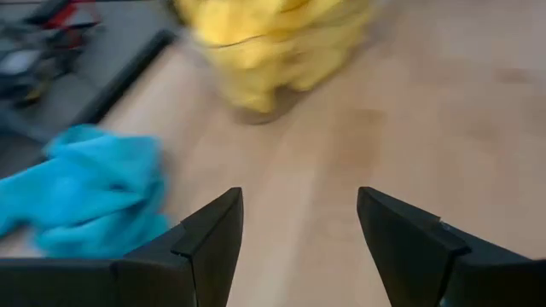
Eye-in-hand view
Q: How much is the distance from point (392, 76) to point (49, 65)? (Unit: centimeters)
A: About 298.0 cm.
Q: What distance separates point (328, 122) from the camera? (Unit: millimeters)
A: About 293 mm.
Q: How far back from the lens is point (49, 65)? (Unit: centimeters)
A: About 234.7 cm.
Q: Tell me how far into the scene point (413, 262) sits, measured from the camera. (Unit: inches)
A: About 2.8 in.
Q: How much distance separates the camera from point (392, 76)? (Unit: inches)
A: About 12.4 in.
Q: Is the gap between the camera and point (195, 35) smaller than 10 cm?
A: No.
